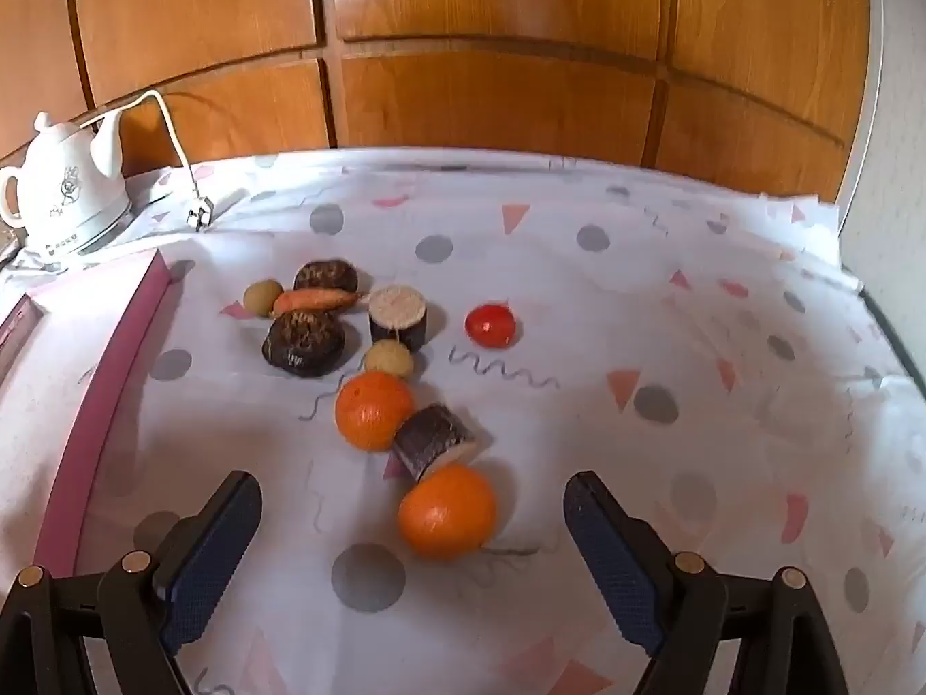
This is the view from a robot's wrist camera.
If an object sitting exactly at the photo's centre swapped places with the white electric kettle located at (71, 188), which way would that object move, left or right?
left
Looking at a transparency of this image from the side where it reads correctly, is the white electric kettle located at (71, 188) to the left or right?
left
